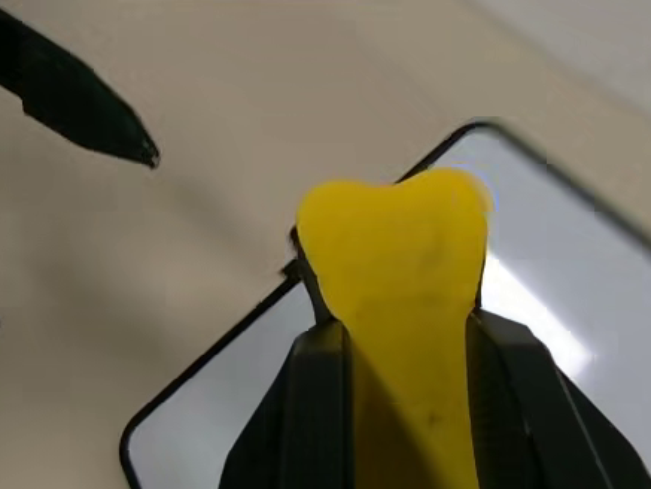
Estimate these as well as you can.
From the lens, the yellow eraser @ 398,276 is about 0.102 metres away.
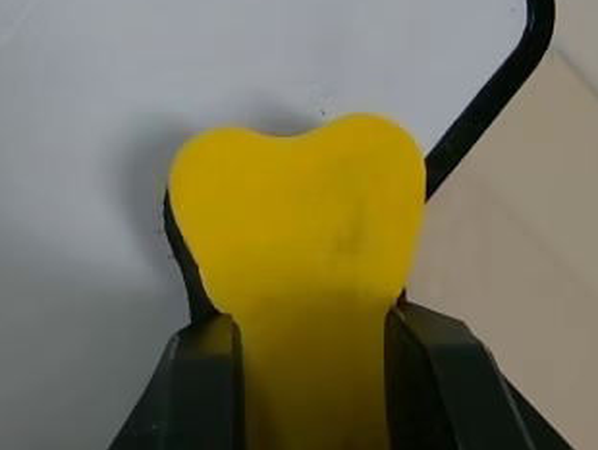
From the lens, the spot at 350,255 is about 0.098 metres away.
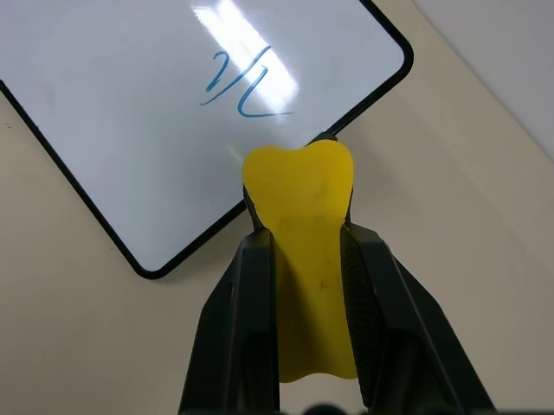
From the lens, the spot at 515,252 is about 0.257 metres away.
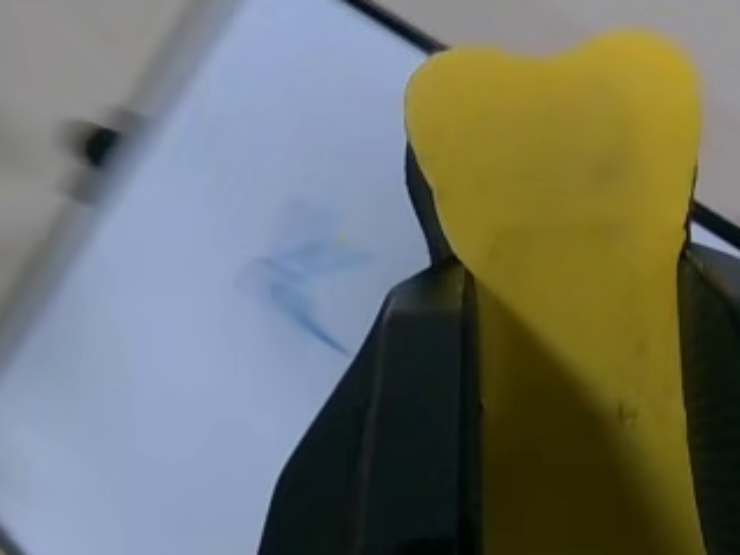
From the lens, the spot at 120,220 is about 0.299 metres away.
